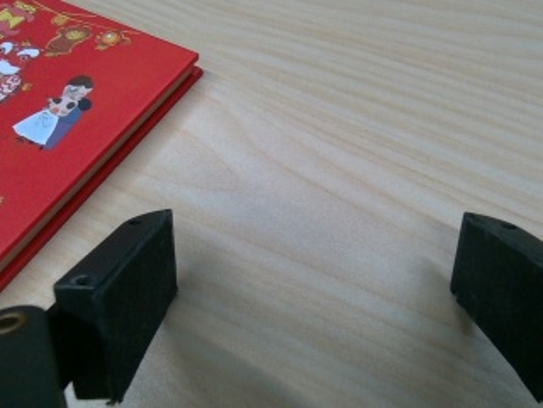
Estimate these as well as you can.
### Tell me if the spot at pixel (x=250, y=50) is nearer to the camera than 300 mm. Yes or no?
Yes.

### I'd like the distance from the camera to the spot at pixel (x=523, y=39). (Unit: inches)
6.0 in or so.

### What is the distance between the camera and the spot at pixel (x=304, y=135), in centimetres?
Its depth is about 12.8 cm.

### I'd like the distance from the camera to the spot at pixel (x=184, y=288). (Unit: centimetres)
10.1 cm, roughly.

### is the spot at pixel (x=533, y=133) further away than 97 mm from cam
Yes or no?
Yes.

